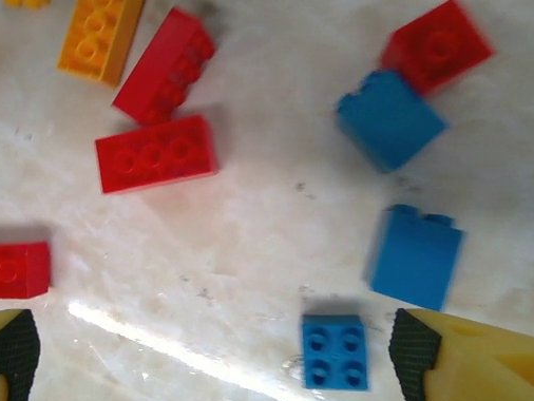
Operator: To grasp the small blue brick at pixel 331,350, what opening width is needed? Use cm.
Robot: My estimate is 3.1 cm.
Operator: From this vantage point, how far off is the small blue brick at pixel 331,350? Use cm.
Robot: Its depth is about 20.2 cm.
